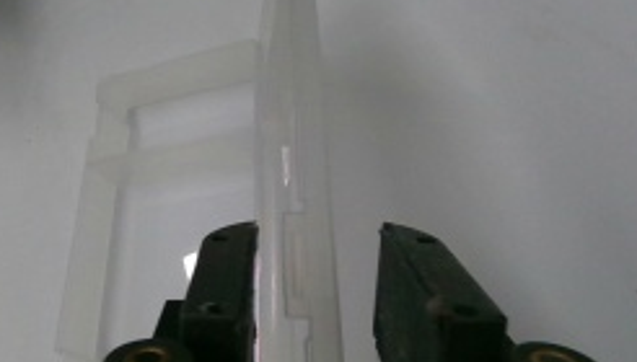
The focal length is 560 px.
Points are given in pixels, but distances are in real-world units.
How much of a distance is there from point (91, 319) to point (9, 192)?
85 millimetres

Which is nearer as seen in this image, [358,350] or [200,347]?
[200,347]

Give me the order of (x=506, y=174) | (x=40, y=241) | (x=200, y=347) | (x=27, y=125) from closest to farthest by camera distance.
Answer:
1. (x=200, y=347)
2. (x=506, y=174)
3. (x=40, y=241)
4. (x=27, y=125)

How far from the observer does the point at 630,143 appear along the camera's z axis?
18.5 cm

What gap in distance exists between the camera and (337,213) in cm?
19.6

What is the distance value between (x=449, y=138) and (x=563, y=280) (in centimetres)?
6.1

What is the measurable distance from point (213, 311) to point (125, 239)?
15.2 cm

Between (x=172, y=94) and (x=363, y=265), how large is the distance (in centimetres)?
12.0

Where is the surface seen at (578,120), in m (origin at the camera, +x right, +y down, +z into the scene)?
(0.083, -0.019, 0.193)

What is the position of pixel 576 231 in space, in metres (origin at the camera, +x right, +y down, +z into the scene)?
(0.076, 0.015, 0.174)

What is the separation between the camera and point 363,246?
0.614 feet

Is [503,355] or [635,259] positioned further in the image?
[635,259]

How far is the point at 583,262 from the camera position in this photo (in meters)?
0.17

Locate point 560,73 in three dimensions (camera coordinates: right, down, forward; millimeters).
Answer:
(82, -36, 204)

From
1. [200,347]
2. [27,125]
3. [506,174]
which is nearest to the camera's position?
[200,347]

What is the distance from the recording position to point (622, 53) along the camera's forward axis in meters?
0.20

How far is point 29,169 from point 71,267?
0.06m

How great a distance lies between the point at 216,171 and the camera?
21.8 centimetres

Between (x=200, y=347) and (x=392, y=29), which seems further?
(x=392, y=29)

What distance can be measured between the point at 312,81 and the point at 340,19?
15.8 cm

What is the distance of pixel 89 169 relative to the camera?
23.6cm

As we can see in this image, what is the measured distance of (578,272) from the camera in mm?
168

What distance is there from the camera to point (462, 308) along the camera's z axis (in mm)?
76
